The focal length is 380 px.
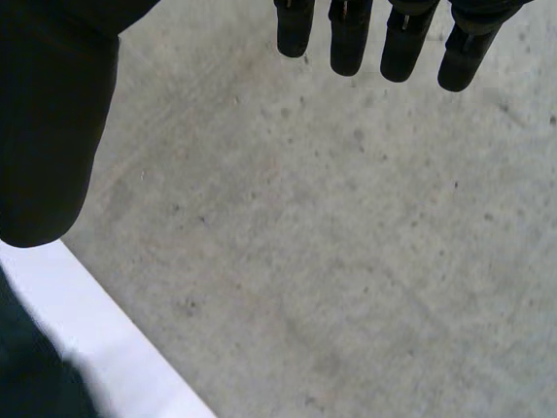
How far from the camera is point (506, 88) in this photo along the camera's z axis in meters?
0.507

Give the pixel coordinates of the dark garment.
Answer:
(10, 367)

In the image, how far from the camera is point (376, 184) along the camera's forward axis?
514 mm

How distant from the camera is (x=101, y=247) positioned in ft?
1.771

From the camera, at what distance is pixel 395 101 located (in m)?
0.518

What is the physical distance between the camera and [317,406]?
504 mm

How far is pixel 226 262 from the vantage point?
52.4 centimetres

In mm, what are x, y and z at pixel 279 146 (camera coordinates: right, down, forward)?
(1, -86, 527)

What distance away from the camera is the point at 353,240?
0.512m

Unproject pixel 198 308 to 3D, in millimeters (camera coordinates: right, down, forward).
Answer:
(-109, 136, 524)

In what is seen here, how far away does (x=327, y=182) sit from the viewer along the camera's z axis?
0.519 metres

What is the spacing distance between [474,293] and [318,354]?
0.219 m

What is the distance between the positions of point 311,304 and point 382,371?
12.6 centimetres

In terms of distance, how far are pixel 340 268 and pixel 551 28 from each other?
42.6 centimetres
